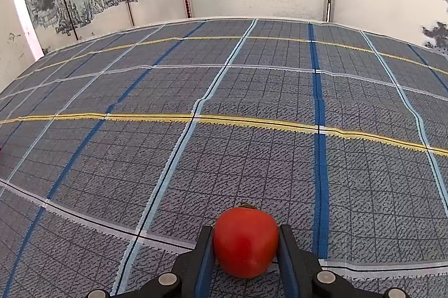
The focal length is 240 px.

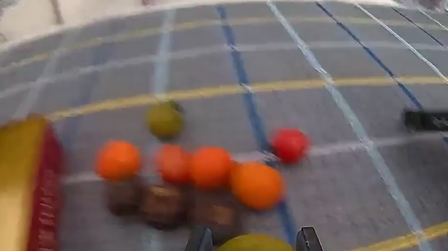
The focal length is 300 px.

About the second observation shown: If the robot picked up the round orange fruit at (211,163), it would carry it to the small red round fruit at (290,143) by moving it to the right in the frame.
